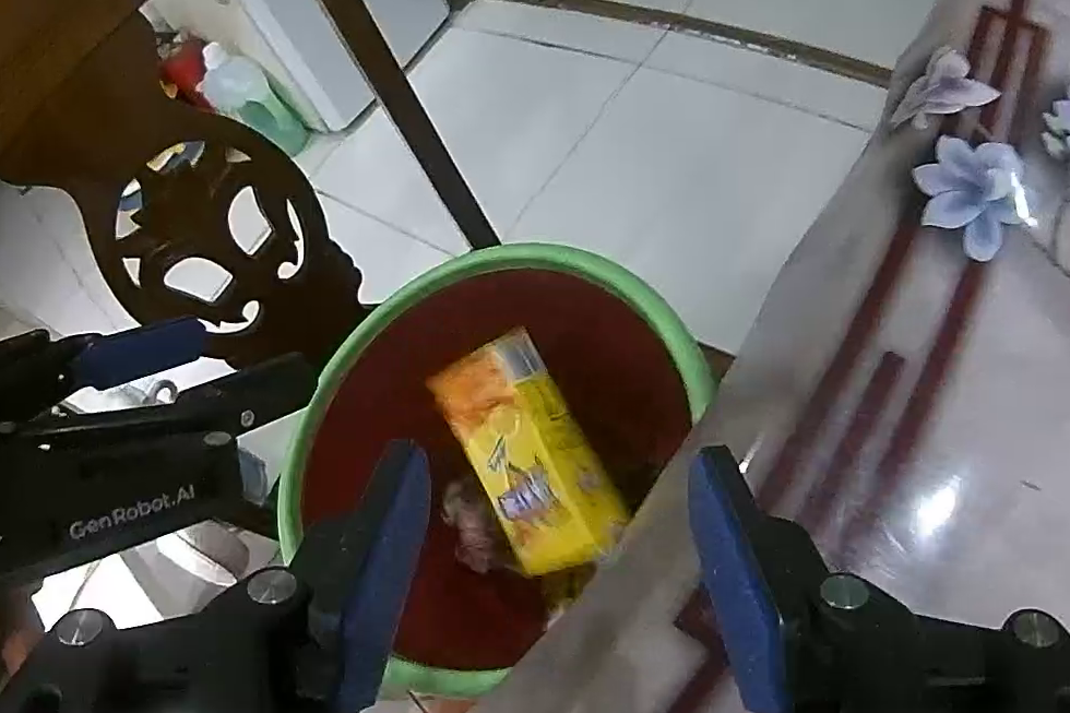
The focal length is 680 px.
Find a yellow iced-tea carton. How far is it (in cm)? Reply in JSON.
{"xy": [562, 515], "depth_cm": 40.0}
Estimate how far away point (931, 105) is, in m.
0.276
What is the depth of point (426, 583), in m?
0.476
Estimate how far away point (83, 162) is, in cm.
35.6
